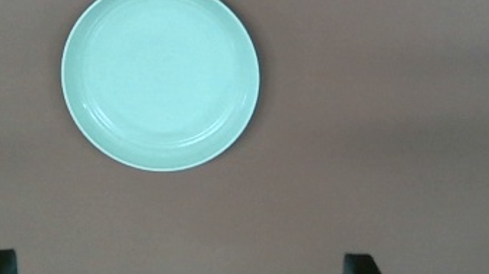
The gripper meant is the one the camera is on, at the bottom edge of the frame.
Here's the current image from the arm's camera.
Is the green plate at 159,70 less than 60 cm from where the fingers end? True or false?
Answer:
true
